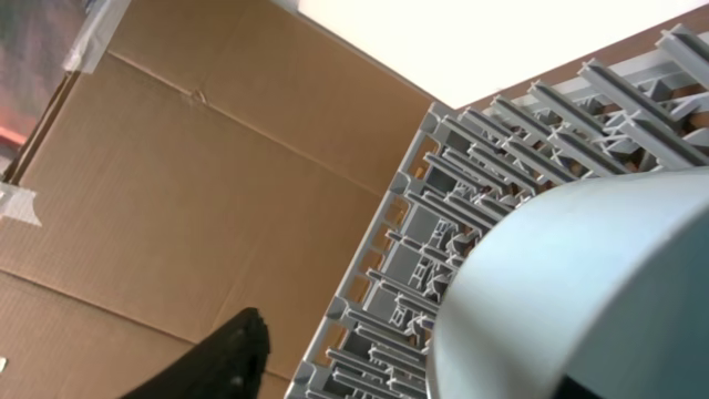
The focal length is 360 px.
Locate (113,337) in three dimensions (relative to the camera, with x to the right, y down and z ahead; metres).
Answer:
(-0.405, 0.228, 0.591)

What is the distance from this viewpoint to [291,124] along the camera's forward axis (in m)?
0.634

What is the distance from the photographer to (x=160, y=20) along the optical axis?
0.577 metres

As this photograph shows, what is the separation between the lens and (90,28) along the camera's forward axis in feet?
1.814

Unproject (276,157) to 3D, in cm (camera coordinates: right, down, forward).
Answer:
(-14.2, -7.4, 63.2)

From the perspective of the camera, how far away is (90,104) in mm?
563

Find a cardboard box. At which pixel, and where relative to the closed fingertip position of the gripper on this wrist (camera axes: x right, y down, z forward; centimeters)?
(166,166), offset (-31.5, -8.9, 49.8)

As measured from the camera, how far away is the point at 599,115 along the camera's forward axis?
0.322 meters

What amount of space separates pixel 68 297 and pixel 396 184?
0.554 m

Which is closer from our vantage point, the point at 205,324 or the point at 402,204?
the point at 402,204

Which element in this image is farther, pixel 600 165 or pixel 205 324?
pixel 205 324

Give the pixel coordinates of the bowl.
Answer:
[576,276]

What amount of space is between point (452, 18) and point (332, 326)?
0.432m

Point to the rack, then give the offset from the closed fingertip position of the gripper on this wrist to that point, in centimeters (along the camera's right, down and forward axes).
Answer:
[444, 232], offset (11.6, 0.8, 38.1)

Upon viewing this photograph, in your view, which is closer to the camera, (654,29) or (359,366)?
(654,29)

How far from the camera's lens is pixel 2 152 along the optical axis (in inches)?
21.41

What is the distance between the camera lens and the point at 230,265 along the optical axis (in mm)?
626

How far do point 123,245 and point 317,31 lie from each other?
19.24 inches

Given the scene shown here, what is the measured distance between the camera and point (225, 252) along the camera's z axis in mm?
623

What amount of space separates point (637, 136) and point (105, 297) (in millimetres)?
715
